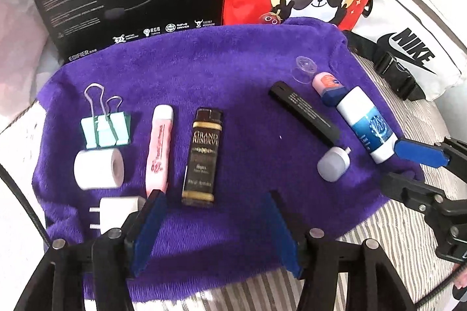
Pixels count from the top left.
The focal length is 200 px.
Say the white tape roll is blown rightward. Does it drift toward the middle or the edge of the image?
The middle
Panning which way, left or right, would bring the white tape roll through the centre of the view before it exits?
Left
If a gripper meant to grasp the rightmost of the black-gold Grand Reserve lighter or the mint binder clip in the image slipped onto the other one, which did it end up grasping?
The mint binder clip
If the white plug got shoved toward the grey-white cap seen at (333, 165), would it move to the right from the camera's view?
Yes
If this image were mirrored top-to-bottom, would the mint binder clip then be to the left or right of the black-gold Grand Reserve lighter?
Left
